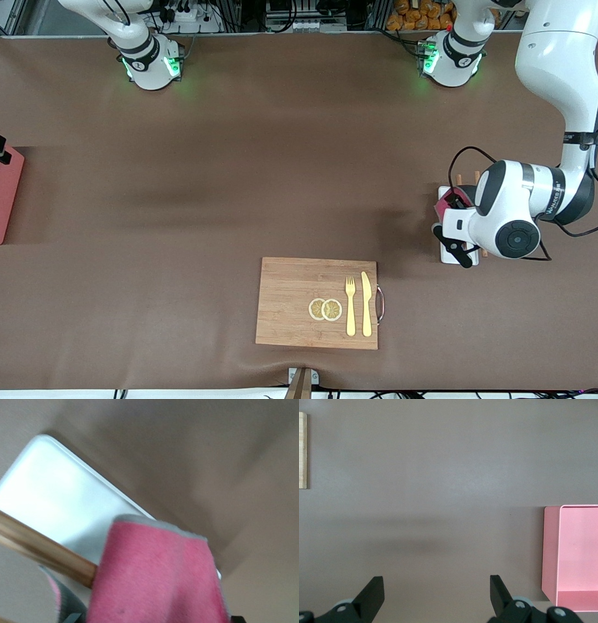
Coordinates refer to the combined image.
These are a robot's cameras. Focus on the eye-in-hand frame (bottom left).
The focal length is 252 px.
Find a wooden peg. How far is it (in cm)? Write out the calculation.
Position in the image: (23, 539)
Opposite edges: (23, 555), (35, 531)
Size in pixels = √((35 − 23)² + (555 − 531)²) = 27 px
Physical size ≈ 1.4 cm
Depth = focal length × physical size ÷ size in pixels = 252 × 1.4 ÷ 27 = 13.1 cm
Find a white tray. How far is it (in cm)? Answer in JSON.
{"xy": [48, 494], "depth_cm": 21.0}
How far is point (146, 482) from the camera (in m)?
0.230
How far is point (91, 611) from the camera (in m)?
0.133
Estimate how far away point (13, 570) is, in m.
0.247
